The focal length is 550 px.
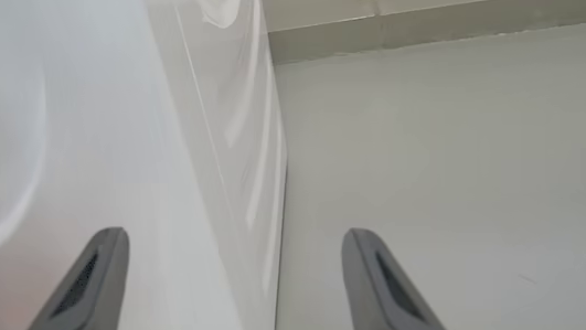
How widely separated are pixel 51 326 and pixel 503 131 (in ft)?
2.778

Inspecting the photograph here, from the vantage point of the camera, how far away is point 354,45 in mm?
1090

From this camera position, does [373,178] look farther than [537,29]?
No

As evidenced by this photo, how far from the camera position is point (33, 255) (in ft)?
1.333

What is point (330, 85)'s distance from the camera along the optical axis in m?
1.020

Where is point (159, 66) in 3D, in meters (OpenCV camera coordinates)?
(-0.077, -0.057, 0.306)

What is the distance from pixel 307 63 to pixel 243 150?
619 mm

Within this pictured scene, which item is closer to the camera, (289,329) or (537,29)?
(289,329)

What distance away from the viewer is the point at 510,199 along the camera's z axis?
739mm

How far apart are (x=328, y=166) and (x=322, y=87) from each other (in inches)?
9.05

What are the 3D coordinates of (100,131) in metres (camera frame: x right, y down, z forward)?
(-0.122, -0.021, 0.332)

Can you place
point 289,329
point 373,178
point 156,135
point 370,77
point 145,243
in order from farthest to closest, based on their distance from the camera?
point 370,77 → point 373,178 → point 289,329 → point 145,243 → point 156,135

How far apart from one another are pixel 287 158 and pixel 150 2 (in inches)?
22.76

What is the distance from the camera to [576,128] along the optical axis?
82.6 cm

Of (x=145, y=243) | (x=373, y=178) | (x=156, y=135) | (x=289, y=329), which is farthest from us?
(x=373, y=178)

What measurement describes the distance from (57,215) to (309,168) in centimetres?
50.4

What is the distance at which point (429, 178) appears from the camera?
0.791 meters

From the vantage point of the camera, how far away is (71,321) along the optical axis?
0.247 ft

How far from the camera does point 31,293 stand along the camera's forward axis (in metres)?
0.436

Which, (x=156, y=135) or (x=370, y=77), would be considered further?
(x=370, y=77)

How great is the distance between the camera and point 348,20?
41.80 inches

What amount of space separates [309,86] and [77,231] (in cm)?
69.4

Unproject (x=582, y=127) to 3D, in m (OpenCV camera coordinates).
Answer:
(0.406, -0.054, 0.828)
